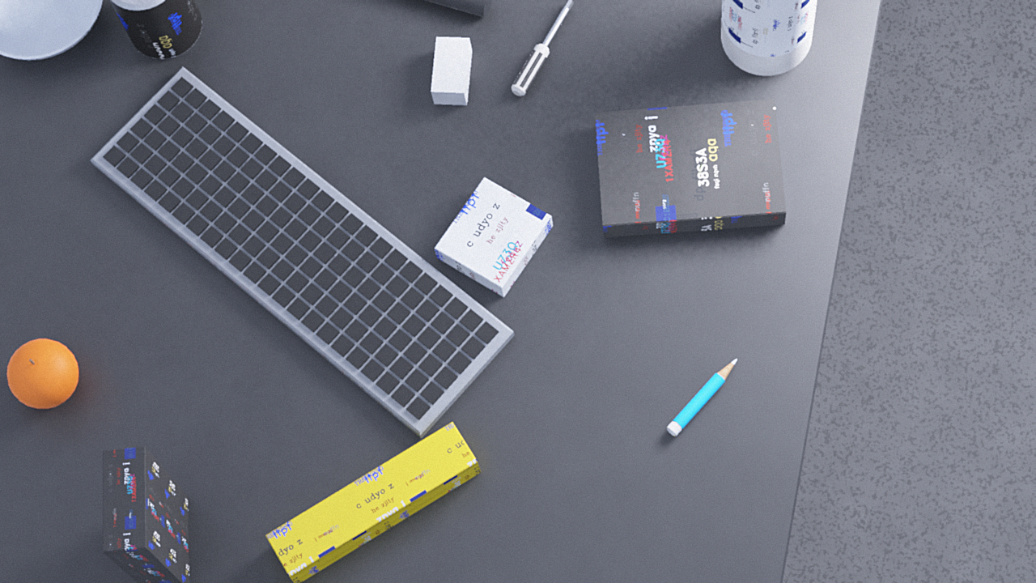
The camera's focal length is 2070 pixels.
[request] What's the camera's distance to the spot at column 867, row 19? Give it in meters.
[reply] Maybe 2.02 metres.
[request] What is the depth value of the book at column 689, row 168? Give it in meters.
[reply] Its depth is about 1.94 metres.
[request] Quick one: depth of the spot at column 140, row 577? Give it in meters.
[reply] It's 1.81 metres away.
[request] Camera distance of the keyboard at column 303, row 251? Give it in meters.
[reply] 1.96 metres, roughly.
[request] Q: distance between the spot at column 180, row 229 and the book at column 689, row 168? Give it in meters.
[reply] My estimate is 0.49 metres.
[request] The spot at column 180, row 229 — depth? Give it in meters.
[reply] Around 1.98 metres.
